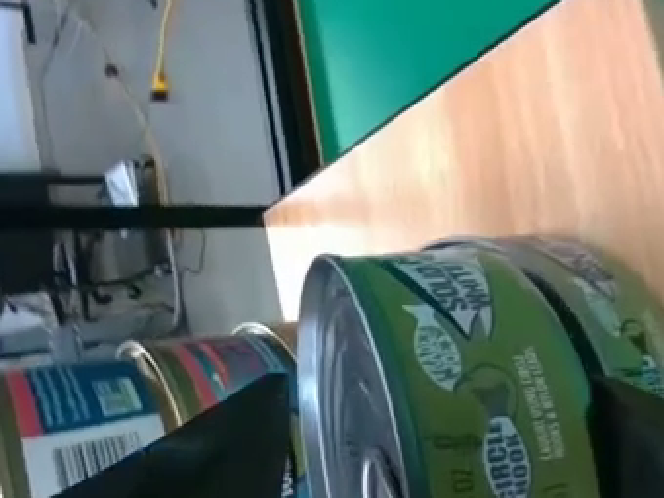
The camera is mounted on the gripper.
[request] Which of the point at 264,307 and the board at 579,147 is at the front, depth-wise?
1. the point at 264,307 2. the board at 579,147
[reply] 2
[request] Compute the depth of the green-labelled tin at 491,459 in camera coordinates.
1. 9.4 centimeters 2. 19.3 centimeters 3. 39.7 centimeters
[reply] 1
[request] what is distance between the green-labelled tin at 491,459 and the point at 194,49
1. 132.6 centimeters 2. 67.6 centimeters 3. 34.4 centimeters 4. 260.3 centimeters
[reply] 4
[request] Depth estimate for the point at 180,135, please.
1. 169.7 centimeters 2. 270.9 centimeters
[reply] 2
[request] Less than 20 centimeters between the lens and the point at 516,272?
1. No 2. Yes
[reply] 2
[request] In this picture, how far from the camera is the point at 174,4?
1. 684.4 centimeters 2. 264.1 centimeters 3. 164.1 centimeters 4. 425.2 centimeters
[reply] 2
